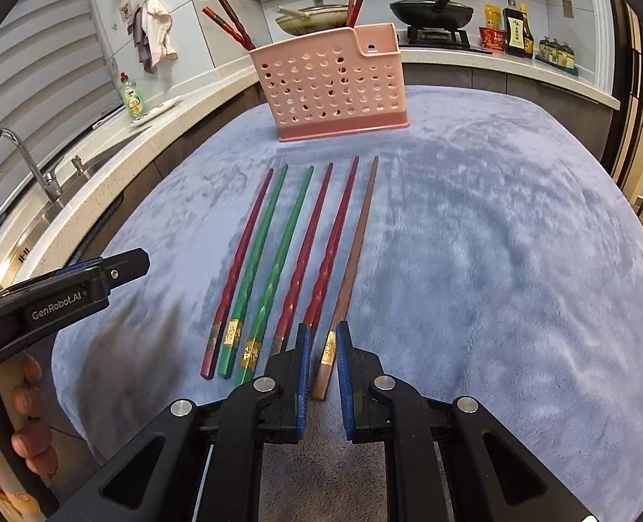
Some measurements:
Which has the larger depth value, the spot at pixel (119,419) or the spot at pixel (437,155)?
Answer:
the spot at pixel (437,155)
The pink perforated holder seen at (332,81) is how far from the camera?
Answer:
11.0 inches
The spot at pixel (328,205) — depth?
Answer:
9.1 inches
Say whether the spot at pixel (400,332) sits closer to the lens than the spot at pixel (160,192) does.
Answer:
yep
Depth to the spot at pixel (521,364), please.
Answer:
4.3 inches
i need the depth for the spot at pixel (117,393)
Answer:
5.8 inches
For the log: distance between the spot at pixel (160,192) and the pink perforated holder seen at (332,81)?
Answer:
11.7 inches
